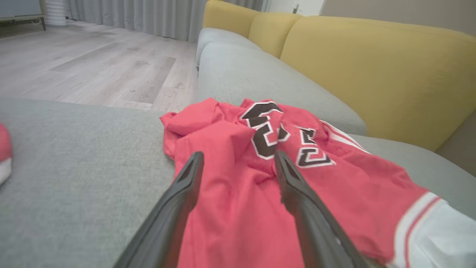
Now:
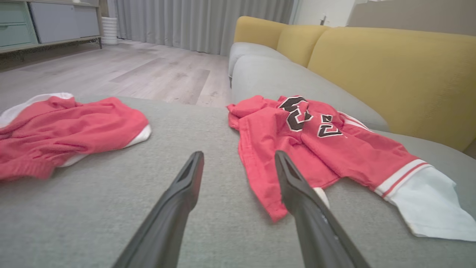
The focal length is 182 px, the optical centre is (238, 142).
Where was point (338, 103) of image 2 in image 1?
[315, 101]
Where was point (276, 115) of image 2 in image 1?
[232, 137]
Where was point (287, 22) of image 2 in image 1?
[259, 9]
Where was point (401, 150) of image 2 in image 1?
[404, 179]
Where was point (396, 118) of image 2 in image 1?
[373, 117]
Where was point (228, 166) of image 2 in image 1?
hidden
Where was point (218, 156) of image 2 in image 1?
[124, 225]
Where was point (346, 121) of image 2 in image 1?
[332, 136]
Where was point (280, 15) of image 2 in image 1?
[253, 1]
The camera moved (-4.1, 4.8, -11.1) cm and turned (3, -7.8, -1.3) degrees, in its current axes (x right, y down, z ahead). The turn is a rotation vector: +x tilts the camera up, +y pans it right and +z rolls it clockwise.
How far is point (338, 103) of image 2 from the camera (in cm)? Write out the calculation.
Match in image 1: (315, 101)
Lens distortion: small
Without the rotation = (315, 101) rotated by (-3, 7.8, 1.3) degrees = (346, 111)
Disparity in x = 346 - 338 = 8 px, too small to triangulate
Estimated depth: about 67.8 cm
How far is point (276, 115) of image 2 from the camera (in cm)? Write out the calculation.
Match in image 1: (232, 137)
Lens distortion: small
Without the rotation = (232, 137) rotated by (-3, 7.8, 1.3) degrees = (257, 147)
Disparity in y = 147 - 115 = 32 px
Pixels from centre = 147 - 142 = 5 px
Depth = (focal length * move down - pixels from centre * move ahead) / disparity = (182 * 4.8 - 5 * (-11.1)) / 32 = (873.6 - (-55.5)) / 32 = 929.1 / 32 = 29.0 cm
